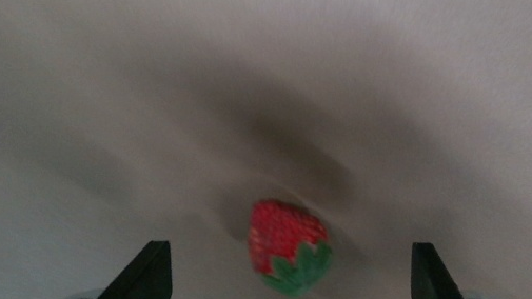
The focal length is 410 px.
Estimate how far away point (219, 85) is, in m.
0.165
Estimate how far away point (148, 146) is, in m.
0.172
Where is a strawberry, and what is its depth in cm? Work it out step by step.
Location: (290, 251)
Endpoints: (290, 204), (290, 295)
Size in pixels = 295 − 204 = 91 px
Real size ≈ 3.7 cm
Depth = focal length × real size / size in pixels = 410 × 3.7 / 91 = 16.7 cm
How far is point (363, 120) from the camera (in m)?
0.168
